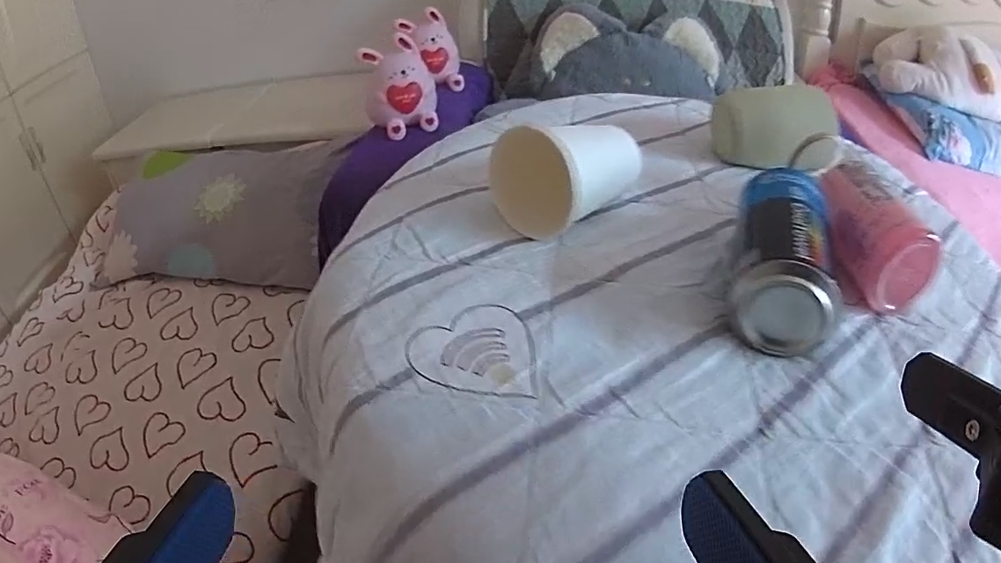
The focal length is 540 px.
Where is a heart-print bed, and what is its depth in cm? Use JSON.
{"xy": [133, 357], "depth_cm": 91.6}
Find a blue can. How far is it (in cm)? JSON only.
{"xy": [784, 269], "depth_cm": 22.9}
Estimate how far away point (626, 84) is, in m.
0.912
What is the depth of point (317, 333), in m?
0.322
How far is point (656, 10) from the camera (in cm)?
94.8
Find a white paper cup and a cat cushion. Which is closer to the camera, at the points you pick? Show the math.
White paper cup: at (564, 179), depth ≈ 30.7 cm
Cat cushion: at (617, 54), depth ≈ 90.5 cm
Depths: 30.7 < 90.5
Closer to the camera: white paper cup
